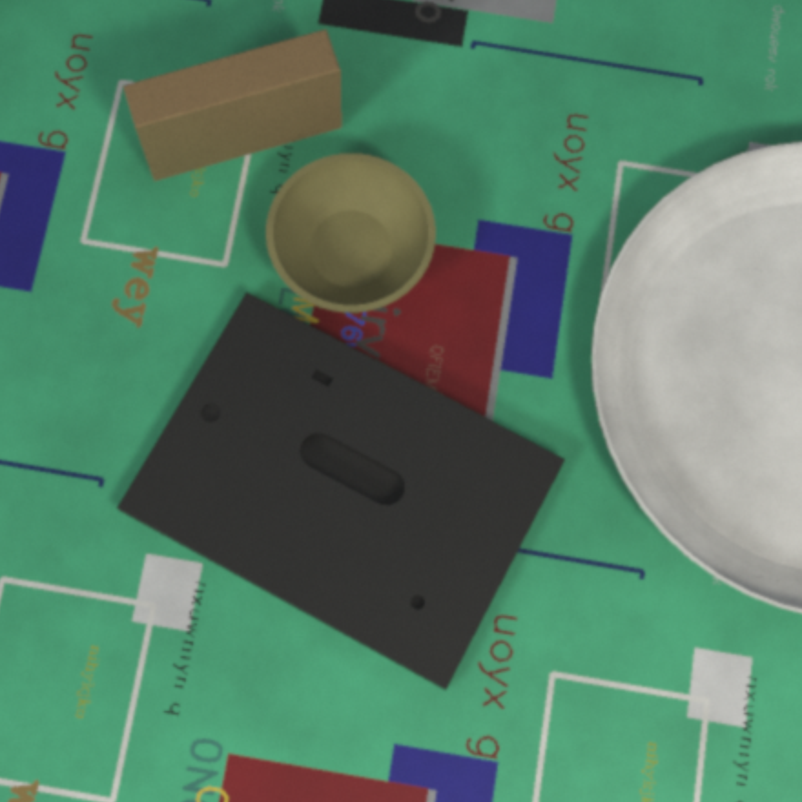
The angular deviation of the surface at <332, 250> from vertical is 90 degrees.
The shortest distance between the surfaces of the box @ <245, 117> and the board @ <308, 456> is 7 centimetres.
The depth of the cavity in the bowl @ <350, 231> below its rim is 2 centimetres.
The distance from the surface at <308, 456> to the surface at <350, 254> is 10 centimetres.
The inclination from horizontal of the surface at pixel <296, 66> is 0 degrees.
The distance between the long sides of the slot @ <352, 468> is 2 centimetres.
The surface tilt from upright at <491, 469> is 90 degrees.
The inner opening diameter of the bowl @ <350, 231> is 7 centimetres.
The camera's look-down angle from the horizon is 75 degrees.
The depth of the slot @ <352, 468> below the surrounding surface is 1 centimetre.
